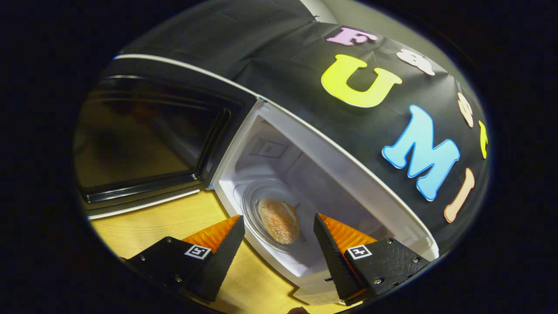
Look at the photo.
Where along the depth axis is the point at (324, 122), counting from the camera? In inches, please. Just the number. 20.4
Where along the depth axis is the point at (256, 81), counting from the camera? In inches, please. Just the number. 26.4
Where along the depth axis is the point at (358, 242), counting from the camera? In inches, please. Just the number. 3.1
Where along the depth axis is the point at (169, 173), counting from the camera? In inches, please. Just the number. 7.1
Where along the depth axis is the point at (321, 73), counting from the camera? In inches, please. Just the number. 20.3
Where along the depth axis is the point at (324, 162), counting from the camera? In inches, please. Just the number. 6.1
